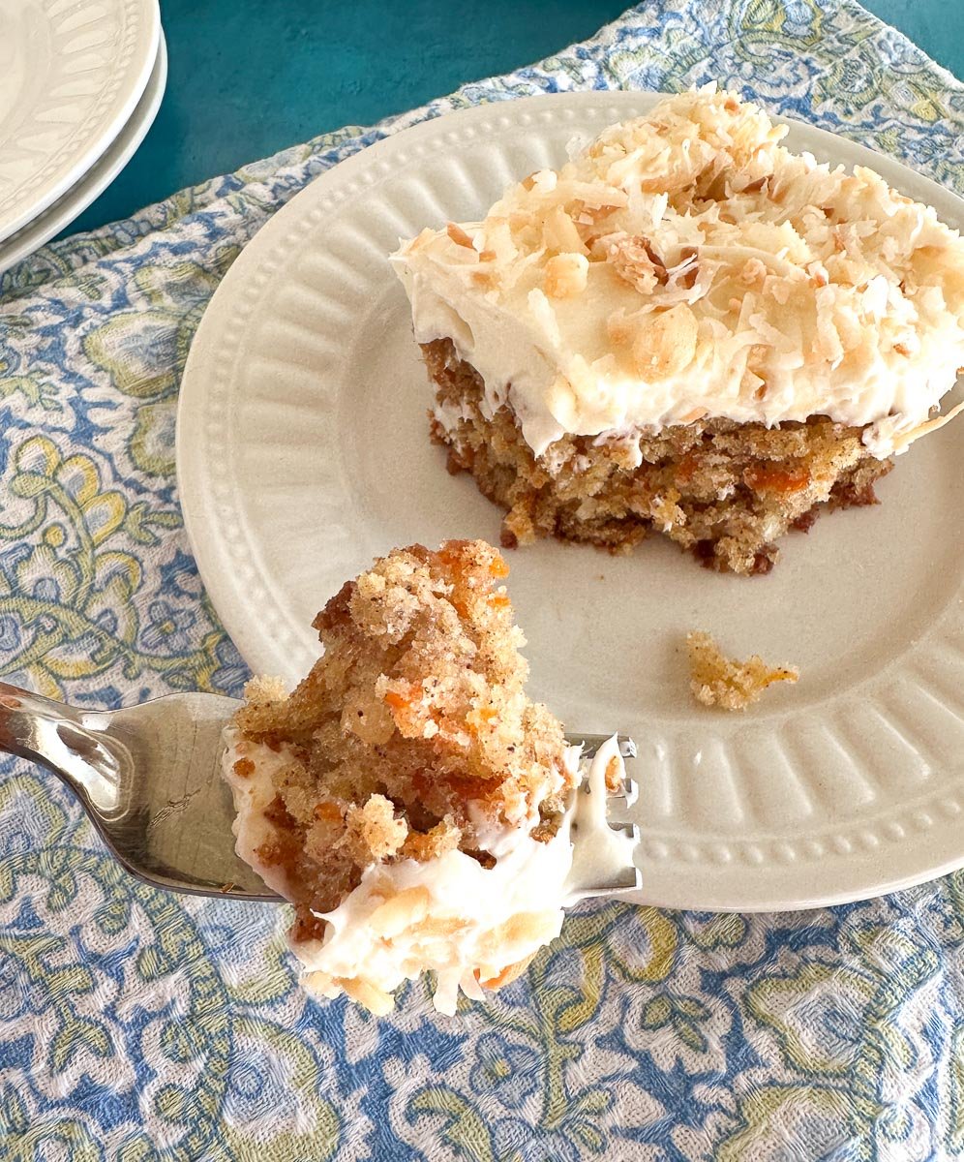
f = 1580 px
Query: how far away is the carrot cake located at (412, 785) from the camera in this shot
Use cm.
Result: Maybe 16.4 cm.
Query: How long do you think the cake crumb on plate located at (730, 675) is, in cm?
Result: It's 1.4 cm long.
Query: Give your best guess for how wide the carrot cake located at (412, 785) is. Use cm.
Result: Somewhere near 4.0 cm.
